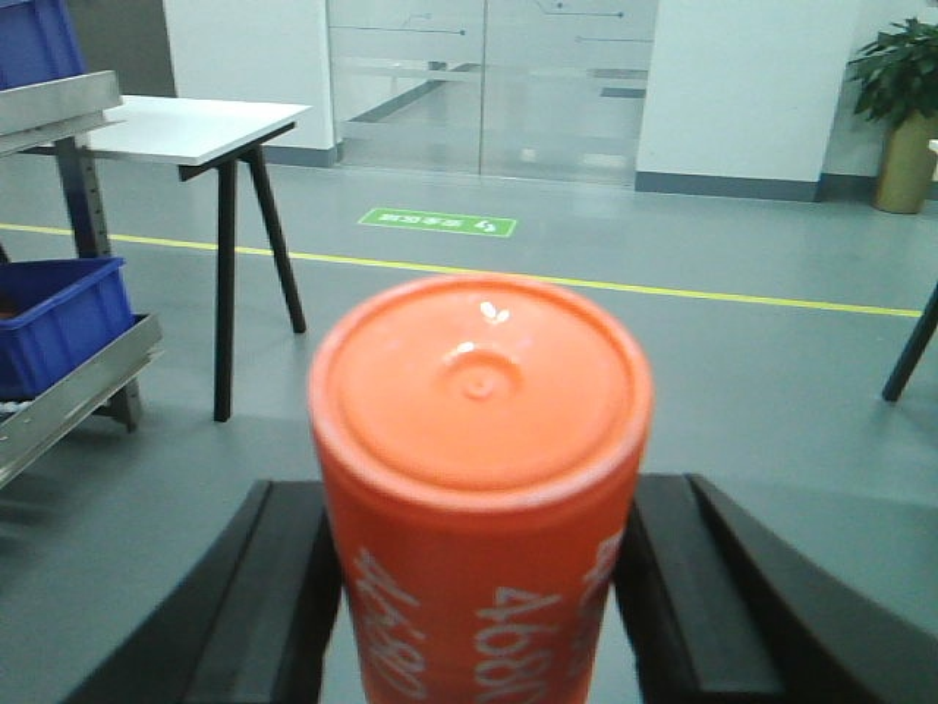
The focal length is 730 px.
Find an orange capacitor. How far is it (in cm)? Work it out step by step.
Position in the image: (479, 442)
Edge pixels: (324, 488), (635, 488)
Size in the image = 635 - 324 = 311 px
Real size ≈ 3.7 cm
Distance = focal length × real size / size in the image = 730 × 3.7 / 311 = 8.7 cm
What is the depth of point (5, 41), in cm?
132.2
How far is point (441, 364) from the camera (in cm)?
9.0
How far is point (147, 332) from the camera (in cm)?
190.3
